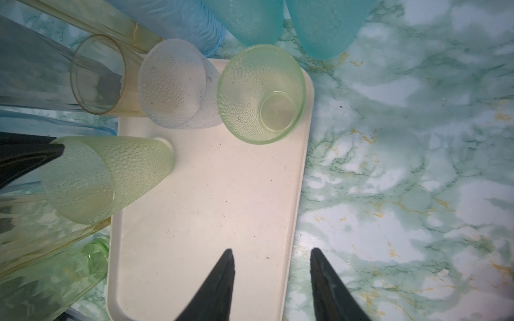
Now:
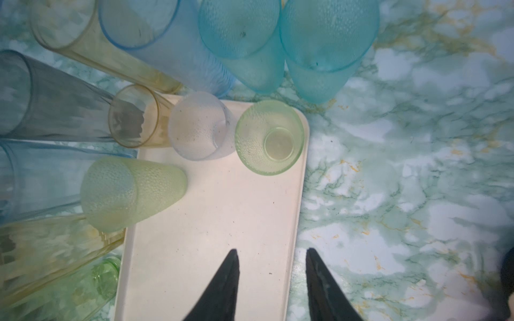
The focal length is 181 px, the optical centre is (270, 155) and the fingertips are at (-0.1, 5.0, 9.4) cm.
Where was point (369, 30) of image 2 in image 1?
out of view
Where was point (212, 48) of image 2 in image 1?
out of view
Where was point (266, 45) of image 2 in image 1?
out of view
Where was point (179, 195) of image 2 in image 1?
[166, 173]
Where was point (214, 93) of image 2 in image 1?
[199, 50]
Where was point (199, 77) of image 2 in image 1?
[175, 22]
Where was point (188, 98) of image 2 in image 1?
[159, 48]
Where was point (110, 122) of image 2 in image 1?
[73, 85]
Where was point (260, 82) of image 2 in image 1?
[251, 26]
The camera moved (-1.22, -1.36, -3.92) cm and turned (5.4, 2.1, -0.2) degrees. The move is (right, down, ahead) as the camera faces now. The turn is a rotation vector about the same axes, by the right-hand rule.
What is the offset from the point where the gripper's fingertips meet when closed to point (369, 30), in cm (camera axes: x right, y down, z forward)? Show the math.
In image 1: out of view, so can't triangulate
Depth ≈ 14.1 cm
Right of the camera ≈ 7.6 cm
Down from the camera ≈ -9.2 cm
Offset = (right, down, depth) − fingertips = (7.6, -9.2, 14.1) − (-0.1, 5.0, 9.4) = (7.7, -14.2, 4.7) cm
Is that point where the fingertips would close? no
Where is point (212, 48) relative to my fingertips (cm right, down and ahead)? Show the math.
In image 1: out of view, so can't triangulate
Depth ≈ 16.5 cm
Right of the camera ≈ -5.3 cm
Down from the camera ≈ -9.3 cm
Offset = (right, down, depth) − fingertips = (-5.3, -9.3, 16.5) − (-0.1, 5.0, 9.4) = (-5.2, -14.3, 7.1) cm
Is that point where the fingertips would close? no
